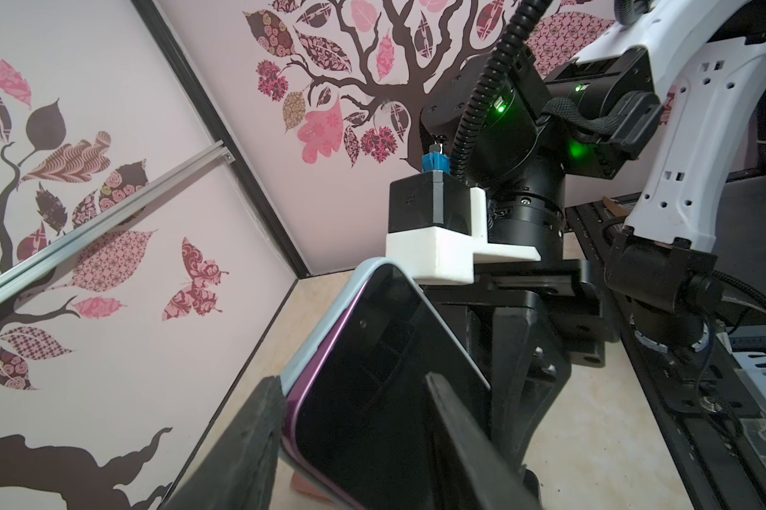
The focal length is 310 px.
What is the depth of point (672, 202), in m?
0.325
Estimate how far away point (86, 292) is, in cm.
54.9
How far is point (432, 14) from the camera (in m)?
0.573
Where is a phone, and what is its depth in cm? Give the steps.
Location: (383, 340)
Endpoints: (320, 487), (443, 321)
Size in pixels = sqrt((443 - 320)^2 + (487 - 321)^2) = 207 px
True size ≈ 7.6 cm
Depth = focal length * true size / size in pixels = 310 * 7.6 / 207 = 11.4 cm
